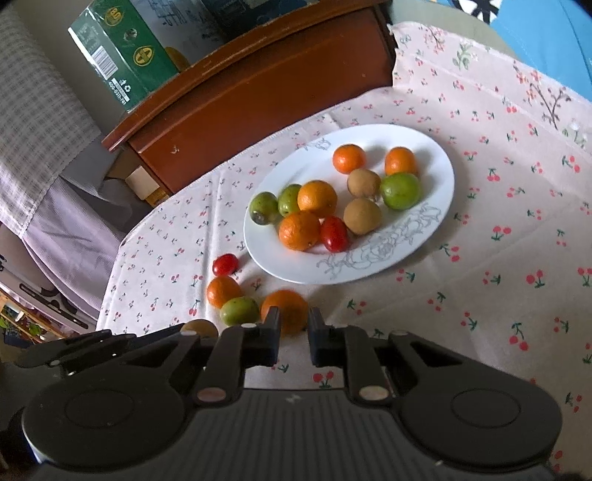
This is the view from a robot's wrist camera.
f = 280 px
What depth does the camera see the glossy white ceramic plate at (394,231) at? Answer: 0.193 m
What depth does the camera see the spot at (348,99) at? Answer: 0.373 m
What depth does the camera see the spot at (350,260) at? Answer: 0.195 m
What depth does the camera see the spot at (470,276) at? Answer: 0.151 m
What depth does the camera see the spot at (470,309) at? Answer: 0.139 m
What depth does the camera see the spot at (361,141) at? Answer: 0.282 m
